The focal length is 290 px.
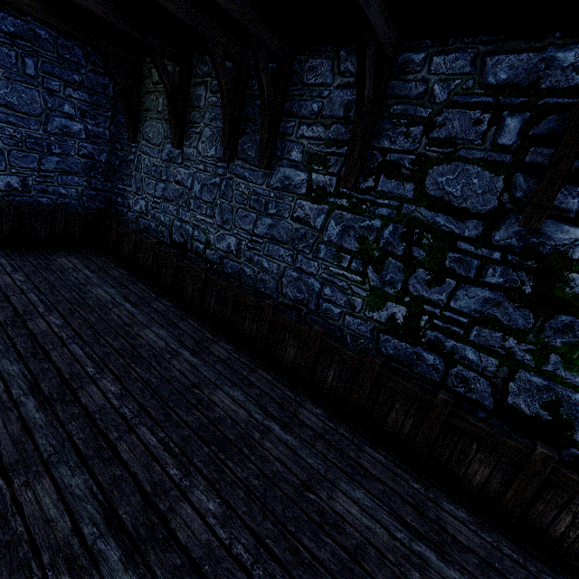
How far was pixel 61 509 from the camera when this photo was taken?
2404 millimetres

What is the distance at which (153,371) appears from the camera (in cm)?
424

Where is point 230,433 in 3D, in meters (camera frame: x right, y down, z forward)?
(-0.73, 1.77, 3.55)

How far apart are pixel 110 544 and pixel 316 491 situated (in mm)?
1905

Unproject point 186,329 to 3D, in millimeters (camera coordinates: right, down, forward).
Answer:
(-1973, 774, 5562)

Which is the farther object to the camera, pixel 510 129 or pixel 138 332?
pixel 138 332

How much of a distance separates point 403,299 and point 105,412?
4.02 meters

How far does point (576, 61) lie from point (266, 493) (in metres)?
5.30

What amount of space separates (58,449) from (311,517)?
102 inches

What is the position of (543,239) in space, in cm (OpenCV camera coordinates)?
(274, -54, 313)

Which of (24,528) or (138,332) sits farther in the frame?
(138,332)

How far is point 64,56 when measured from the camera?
6.68 m

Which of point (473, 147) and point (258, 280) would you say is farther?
point (258, 280)

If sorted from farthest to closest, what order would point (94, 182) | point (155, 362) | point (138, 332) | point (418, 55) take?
point (94, 182) → point (138, 332) → point (155, 362) → point (418, 55)

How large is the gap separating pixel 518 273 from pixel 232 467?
12.6ft

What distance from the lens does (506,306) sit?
11.1 feet

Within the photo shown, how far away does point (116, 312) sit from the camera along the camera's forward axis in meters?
5.50

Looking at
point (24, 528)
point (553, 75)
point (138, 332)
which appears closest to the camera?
point (24, 528)

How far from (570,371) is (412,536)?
2412mm

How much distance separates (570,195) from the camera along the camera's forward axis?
117 inches

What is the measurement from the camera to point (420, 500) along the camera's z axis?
334cm

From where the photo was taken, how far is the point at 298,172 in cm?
481

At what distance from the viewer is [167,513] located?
8.45 ft
